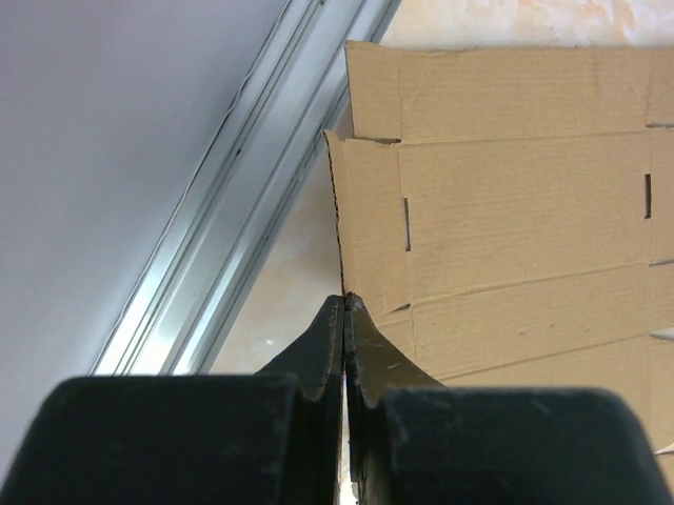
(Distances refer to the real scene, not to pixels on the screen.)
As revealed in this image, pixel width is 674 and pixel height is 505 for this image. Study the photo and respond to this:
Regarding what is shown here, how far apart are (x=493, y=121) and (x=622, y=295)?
0.14m

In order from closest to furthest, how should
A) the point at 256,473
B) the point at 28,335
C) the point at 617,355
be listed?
the point at 256,473 → the point at 28,335 → the point at 617,355

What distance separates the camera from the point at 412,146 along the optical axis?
22.2 centimetres

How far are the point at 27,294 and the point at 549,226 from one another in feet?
0.95

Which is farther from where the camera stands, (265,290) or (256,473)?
(265,290)

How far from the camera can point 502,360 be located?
9.67 inches

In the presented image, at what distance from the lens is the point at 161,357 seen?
21.9cm

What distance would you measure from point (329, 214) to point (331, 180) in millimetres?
18

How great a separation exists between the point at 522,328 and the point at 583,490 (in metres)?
0.24

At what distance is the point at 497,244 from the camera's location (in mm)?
239

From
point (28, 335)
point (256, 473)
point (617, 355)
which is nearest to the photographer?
point (256, 473)

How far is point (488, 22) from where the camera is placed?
0.24m

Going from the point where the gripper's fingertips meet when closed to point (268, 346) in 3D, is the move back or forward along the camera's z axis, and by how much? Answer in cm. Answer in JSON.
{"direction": "forward", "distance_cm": 7.2}

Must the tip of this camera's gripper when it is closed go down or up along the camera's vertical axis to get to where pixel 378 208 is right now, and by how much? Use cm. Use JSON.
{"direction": "up", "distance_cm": 4.2}

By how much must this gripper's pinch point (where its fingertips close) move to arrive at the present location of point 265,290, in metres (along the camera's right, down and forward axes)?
(-0.042, 0.001, 0.070)

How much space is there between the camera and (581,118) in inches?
9.64

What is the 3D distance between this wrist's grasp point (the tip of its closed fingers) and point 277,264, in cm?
8.0

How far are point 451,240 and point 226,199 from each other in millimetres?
126

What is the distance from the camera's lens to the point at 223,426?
3.2cm

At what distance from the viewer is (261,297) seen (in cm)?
21.8

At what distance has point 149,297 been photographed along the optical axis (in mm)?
221

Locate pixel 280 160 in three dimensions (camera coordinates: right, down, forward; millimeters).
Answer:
(-33, -50, 221)

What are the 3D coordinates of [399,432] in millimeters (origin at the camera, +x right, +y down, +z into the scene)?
(4, 14, 32)

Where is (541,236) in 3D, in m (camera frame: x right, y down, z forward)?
(0.119, -0.010, 0.245)

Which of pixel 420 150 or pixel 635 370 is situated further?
pixel 635 370

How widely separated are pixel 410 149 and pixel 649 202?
168mm

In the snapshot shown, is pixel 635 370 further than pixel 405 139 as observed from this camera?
Yes
